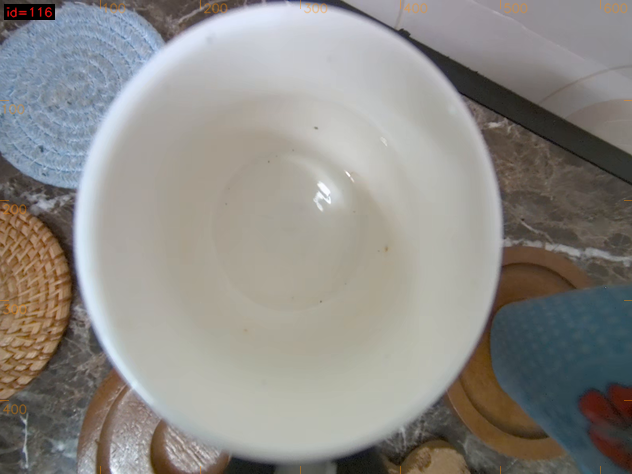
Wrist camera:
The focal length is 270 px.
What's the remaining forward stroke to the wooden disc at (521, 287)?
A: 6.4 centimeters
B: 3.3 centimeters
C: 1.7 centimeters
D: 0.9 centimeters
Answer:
A
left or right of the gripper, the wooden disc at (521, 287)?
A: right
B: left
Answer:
A
